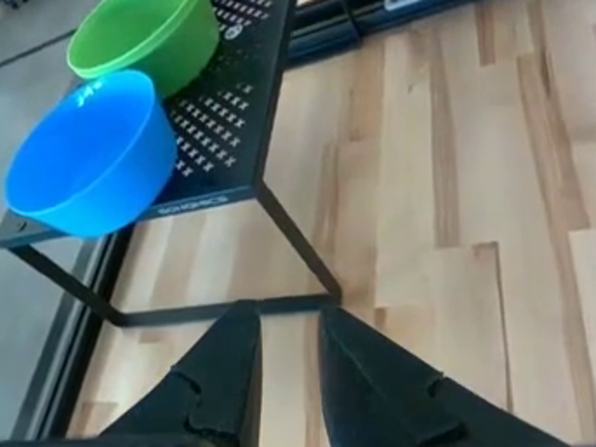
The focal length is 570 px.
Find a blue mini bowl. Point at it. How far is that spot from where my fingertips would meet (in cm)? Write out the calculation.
Where the fingertips would meet: at (293, 328), depth ≈ 11.0 cm
Blue mini bowl: at (65, 160), depth ≈ 40.2 cm
Forward = object depth − fingertip depth = 40.2 − 11.0 = 29.2 cm
Right of the fingertips ≈ -13.6 cm
Down from the fingertips ≈ -6.8 cm
Distance = √(forward² + right² + down²) = √(29.2² + (-13.6)² + (-6.8)²) = 32.9 cm
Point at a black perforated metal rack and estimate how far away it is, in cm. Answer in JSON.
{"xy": [223, 110], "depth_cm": 37.6}
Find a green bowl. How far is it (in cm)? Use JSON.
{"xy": [176, 39], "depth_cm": 38.4}
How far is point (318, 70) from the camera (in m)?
0.604
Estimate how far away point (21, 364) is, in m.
1.964
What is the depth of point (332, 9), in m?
0.623
